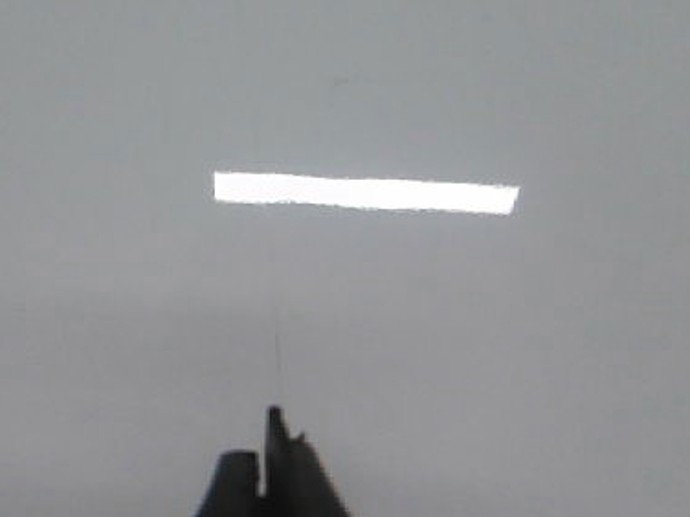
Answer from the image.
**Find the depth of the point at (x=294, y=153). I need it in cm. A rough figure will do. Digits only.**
31

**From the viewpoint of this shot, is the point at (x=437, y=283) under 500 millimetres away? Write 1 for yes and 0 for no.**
1

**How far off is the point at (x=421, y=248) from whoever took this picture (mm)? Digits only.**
312

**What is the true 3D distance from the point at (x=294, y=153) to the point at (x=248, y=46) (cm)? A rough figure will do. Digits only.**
4

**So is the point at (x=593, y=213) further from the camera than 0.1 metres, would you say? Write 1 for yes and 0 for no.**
1

